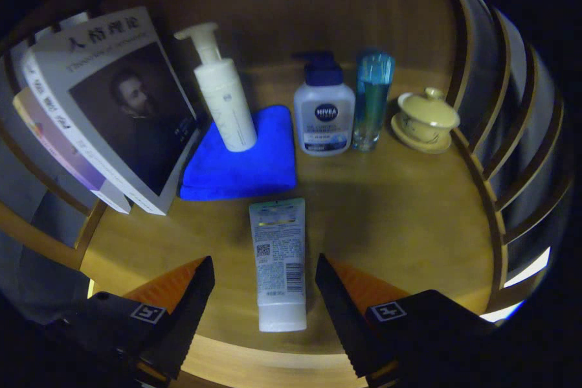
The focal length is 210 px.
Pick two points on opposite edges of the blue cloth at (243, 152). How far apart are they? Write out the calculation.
Physical span ≈ 12.6 cm
Endpoints: (191, 158), (293, 148)
Span in the image = sqrt((293 - 191)^2 + (158 - 148)^2) = 102 px
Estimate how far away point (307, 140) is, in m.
0.228
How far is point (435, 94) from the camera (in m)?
0.174
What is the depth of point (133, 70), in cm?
16.0
